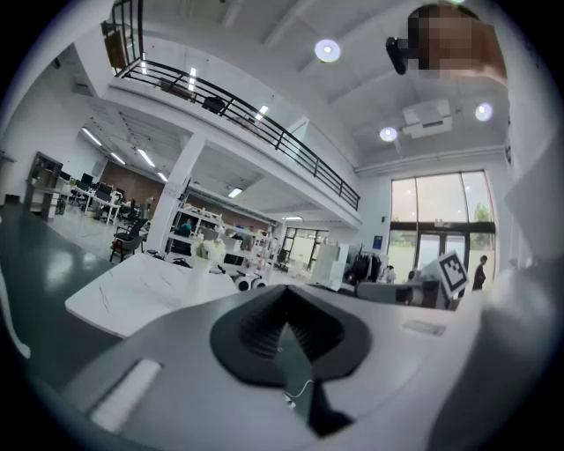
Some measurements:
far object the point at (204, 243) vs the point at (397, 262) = the point at (397, 262)
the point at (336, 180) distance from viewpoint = 4.09 m
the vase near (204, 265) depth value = 0.45 m
